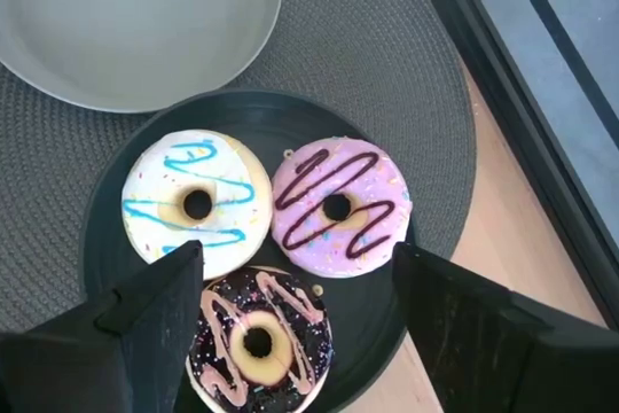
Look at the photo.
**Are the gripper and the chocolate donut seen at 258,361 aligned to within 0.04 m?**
No

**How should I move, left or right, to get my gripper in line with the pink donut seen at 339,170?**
Right for the pink donut seen at 339,170.

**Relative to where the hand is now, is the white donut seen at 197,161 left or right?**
Confirmed: left.

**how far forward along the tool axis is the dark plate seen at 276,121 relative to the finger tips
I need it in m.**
Roughly 0.15 m.

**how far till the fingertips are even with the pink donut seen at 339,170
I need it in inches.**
About 4 in along the axis.

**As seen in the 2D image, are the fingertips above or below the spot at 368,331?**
In the 2D image, the fingertips are above the spot at 368,331.

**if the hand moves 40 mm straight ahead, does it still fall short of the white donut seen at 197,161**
Yes

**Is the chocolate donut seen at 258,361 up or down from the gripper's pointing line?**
Move the gripper down.

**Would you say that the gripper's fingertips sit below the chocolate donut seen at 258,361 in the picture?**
No.

